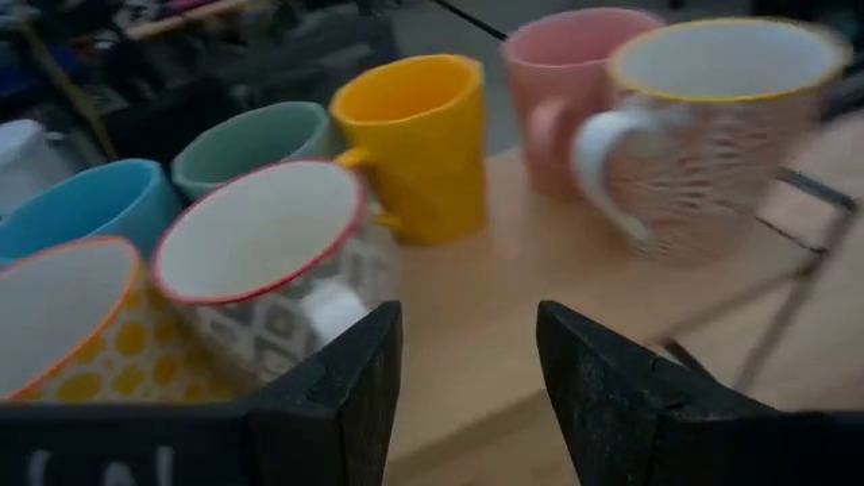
* **horizontal and vertical end effector correction for the yellow-patterned mug at x=68, y=324 (inches):** left 6.6, down 1.6
* **TCP lateral offset to the grey-patterned mug at x=263, y=257 (inches):** left 3.4
* **the pink-patterned mug at x=709, y=128 sideways distance from gripper (inches):** right 3.9
* **TCP to the pink-patterned mug at x=709, y=128 along tool axis (inches):** 3.3
